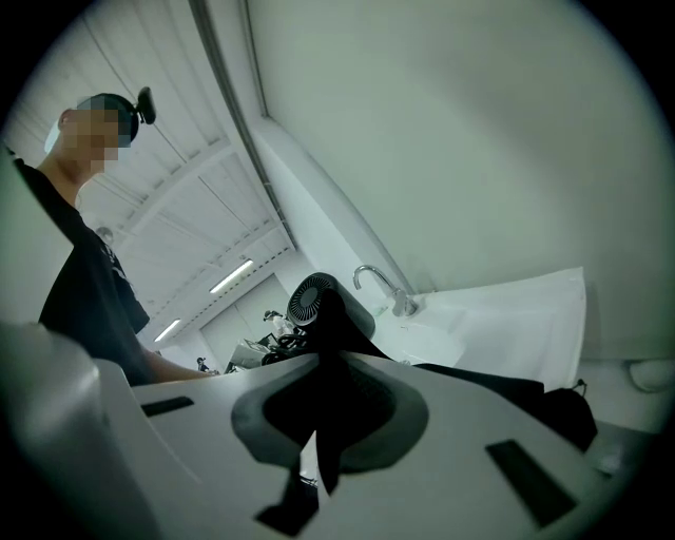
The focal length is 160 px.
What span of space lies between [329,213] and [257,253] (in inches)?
129.24

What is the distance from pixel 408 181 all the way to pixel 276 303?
438.7 centimetres

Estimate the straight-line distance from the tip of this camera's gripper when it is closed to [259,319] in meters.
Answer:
4.82

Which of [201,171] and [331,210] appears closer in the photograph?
[331,210]

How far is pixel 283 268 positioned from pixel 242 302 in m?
1.65

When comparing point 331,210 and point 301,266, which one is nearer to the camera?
point 331,210

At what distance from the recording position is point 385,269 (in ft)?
2.63

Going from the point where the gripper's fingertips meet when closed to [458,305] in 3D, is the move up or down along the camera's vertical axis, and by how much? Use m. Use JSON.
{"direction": "down", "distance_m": 0.039}

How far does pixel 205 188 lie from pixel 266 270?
3.09 metres

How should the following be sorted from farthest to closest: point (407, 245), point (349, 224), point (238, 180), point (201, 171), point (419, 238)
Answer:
point (238, 180) → point (201, 171) → point (349, 224) → point (407, 245) → point (419, 238)

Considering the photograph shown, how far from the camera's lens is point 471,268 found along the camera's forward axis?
416 millimetres

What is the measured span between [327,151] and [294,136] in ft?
1.33

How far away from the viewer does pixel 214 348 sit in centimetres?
412.4

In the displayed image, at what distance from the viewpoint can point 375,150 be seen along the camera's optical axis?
47.2 centimetres

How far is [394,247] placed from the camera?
0.74 meters

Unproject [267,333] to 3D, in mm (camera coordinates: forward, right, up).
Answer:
(4120, -1940, -1779)

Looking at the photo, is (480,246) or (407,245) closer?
(480,246)

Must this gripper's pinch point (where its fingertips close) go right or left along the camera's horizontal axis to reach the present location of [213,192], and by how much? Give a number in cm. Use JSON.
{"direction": "left", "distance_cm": 148.8}

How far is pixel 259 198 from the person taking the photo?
7.134 ft

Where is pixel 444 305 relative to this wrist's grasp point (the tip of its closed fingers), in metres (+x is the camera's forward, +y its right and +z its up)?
(0.301, 0.324, -0.048)

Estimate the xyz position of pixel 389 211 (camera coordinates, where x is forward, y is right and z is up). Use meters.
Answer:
(0.622, 0.224, 0.249)

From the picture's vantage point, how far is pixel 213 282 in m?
3.10

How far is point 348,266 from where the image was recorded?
1.08m

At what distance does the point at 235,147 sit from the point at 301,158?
35.51 inches

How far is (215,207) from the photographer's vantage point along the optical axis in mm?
1749

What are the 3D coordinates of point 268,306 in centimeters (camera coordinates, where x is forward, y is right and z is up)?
(424.2, -191.2, -100.4)

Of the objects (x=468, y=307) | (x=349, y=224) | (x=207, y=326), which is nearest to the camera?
(x=468, y=307)
